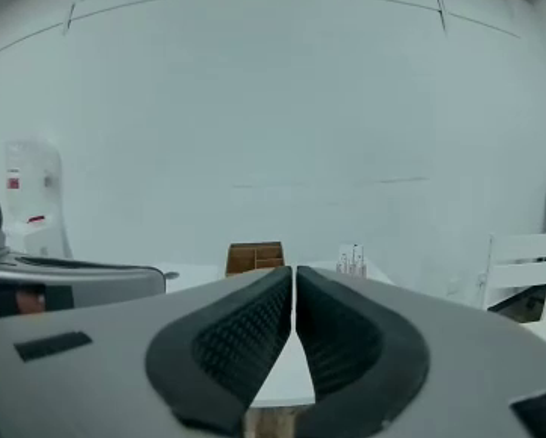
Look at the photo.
the spot at pixel (293, 71) distance from the spot at pixel (459, 61) (centimetres): 109.9
the spot at pixel (237, 266) z-depth (centimetres): 85.8
the spot at pixel (459, 61) depth value (centimetres): 91.6
the spot at pixel (483, 230) distance to camera (centimetres): 116.2
the spot at pixel (211, 259) depth estimate (centimetres): 119.9
the spot at pixel (138, 215) depth value (centimetres): 115.9
the spot at pixel (293, 71) camera range (centimetres): 97.5
the spot at pixel (94, 58) camera distance (centimetres): 95.8
